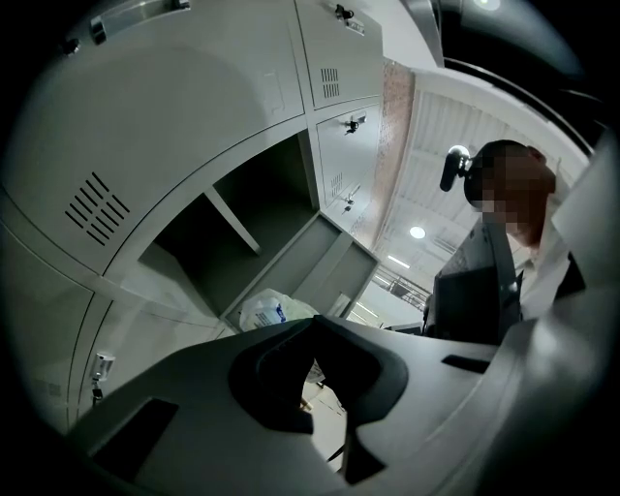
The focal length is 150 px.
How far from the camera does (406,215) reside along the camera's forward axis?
441.1cm

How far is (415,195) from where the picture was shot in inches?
149.07

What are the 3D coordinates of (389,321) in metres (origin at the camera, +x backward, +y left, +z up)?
(-4.333, -2.674, -2.543)

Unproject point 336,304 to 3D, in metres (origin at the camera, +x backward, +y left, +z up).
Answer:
(-0.393, -0.071, -0.163)

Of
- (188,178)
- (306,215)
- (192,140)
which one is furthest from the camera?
(306,215)

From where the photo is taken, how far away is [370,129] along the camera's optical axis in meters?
0.46

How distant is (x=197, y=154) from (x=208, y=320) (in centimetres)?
34.8

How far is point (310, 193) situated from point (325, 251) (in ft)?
0.58

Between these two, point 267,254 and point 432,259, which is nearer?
point 267,254

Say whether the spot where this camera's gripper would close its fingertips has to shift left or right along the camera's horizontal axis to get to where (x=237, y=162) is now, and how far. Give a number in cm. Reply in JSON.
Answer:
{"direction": "left", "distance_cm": 12.2}

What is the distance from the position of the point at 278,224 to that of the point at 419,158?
4.59 meters

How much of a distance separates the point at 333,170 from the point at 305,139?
15.3 cm

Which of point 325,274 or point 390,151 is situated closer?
point 325,274

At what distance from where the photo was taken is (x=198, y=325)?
266mm

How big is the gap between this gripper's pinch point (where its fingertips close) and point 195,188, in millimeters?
223

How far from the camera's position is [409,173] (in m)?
3.50

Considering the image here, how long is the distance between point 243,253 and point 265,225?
0.381ft

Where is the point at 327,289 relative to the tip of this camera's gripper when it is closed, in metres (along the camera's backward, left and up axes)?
(-0.297, -0.039, -0.068)

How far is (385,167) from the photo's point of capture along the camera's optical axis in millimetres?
2308

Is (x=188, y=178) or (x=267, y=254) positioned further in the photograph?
(x=267, y=254)

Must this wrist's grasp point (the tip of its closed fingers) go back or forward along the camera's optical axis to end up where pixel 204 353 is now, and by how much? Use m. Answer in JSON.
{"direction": "back", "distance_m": 0.062}

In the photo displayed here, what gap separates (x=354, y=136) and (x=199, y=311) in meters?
0.66

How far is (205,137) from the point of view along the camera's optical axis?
0.453ft

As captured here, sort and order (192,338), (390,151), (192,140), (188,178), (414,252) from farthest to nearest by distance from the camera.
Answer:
(414,252)
(390,151)
(192,338)
(188,178)
(192,140)

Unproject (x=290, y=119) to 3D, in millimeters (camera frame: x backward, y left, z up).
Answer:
(-217, 39, 234)

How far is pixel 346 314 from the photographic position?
382 millimetres

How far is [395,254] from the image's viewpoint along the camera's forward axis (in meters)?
5.72
